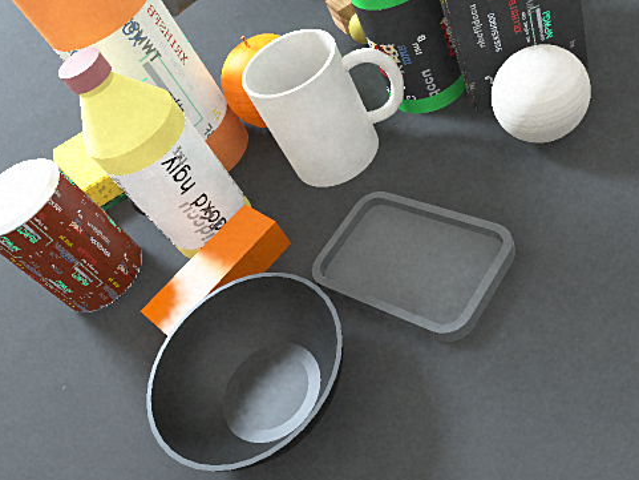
estimated depth of the bottle seen at (x=152, y=152) (millimetres): 450
depth to the ball seen at (x=541, y=93) (millimetres): 415
estimated depth of the spot at pixel (x=104, y=204) (millimetres): 620
nearer the camera, the block seen at (x=219, y=265) or the spot at pixel (x=209, y=448): spot at pixel (x=209, y=448)
the tray seen at (x=416, y=263) z-depth (millimetres): 440
the spot at pixel (x=89, y=249) to the tray seen at (x=416, y=263) straight line (millimetres): 247
